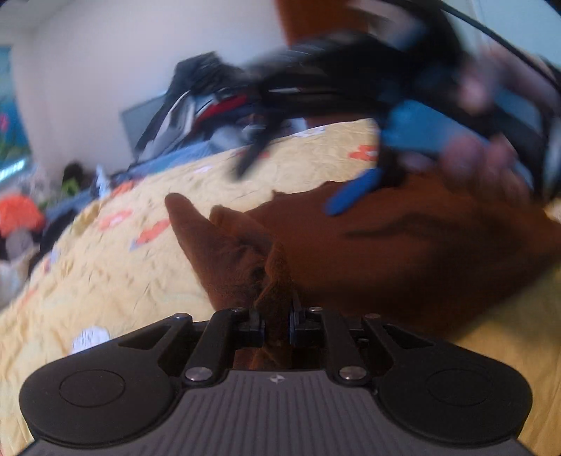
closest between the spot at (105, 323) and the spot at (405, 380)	the spot at (405, 380)
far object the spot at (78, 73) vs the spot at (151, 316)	the spot at (78, 73)
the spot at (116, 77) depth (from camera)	187.3 centimetres
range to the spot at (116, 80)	189.1 centimetres
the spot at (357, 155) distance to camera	47.8 centimetres
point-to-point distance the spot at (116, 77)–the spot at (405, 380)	287.9 centimetres
